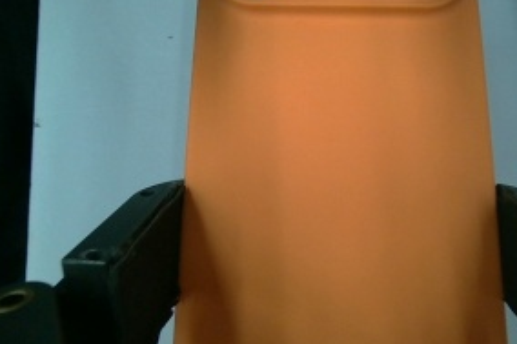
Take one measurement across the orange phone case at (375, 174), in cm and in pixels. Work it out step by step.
Real size ≈ 6.4 cm
Endpoints: (186, 174), (492, 174)
Apparent size = 492 − 186 = 306 px
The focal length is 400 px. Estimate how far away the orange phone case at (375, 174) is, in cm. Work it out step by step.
Distance from the camera = focal length × real size / apparent size = 400 × 6.4 / 306 = 8.4 cm
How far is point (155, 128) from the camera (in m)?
0.166
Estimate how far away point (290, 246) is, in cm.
7.8
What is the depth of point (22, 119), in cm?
19.7
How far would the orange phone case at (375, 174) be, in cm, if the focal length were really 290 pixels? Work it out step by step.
Distance from the camera = focal length × real size / apparent size = 290 × 6.4 / 306 = 6.1 cm
